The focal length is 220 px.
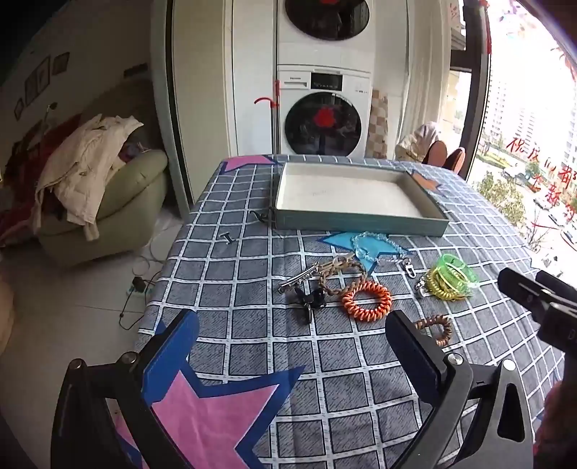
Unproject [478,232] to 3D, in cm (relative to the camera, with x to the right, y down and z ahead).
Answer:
(38.5, -2.8, 33.8)

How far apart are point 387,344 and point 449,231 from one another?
10.87 inches

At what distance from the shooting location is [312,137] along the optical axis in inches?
50.76

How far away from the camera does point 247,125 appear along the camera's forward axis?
4.047 feet

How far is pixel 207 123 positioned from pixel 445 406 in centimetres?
119.7

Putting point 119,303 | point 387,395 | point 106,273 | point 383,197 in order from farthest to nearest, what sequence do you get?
point 106,273
point 119,303
point 383,197
point 387,395

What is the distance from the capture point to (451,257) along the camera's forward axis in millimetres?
265

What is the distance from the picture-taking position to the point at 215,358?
0.187 meters

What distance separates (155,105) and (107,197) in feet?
1.790

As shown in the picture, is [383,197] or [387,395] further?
[383,197]

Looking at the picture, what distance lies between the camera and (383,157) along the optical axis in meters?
1.446

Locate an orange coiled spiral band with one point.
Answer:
(366, 301)

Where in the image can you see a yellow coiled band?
(442, 290)

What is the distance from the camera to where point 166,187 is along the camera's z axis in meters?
1.118

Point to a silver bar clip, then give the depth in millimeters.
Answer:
(298, 279), 256 millimeters

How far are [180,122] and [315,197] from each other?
94.8 centimetres

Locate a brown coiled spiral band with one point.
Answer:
(438, 328)

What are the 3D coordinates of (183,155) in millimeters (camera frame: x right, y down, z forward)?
(-576, -489, 1020)

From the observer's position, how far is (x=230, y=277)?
10.40 inches

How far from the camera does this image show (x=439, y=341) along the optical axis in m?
0.178

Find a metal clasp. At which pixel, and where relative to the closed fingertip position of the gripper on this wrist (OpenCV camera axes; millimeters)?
(410,269), offset (162, -4, 138)

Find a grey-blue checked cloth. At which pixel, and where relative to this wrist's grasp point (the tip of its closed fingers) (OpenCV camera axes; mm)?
(252,339), offset (-37, 56, 73)
